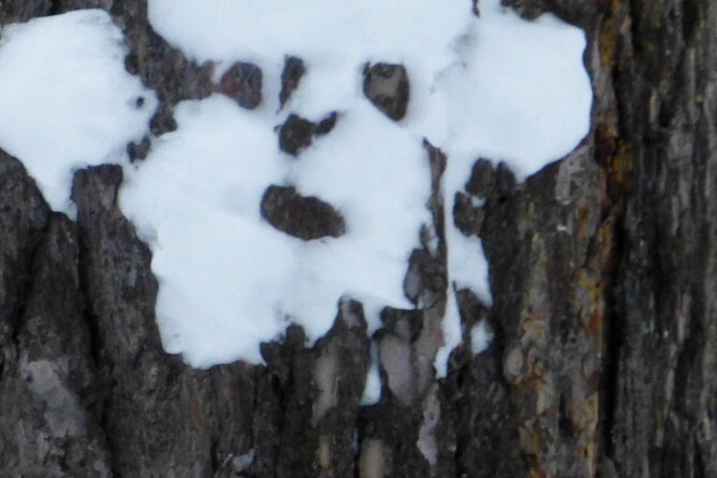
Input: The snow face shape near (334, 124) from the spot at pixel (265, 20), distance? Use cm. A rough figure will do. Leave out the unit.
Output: 6
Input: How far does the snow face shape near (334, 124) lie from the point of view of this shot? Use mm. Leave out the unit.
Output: 848
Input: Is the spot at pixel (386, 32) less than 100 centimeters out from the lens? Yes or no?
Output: yes
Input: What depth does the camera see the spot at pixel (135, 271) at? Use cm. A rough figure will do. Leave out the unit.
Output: 85
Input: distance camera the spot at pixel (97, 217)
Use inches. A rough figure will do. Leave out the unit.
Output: 34
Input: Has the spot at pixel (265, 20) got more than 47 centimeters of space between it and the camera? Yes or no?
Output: yes
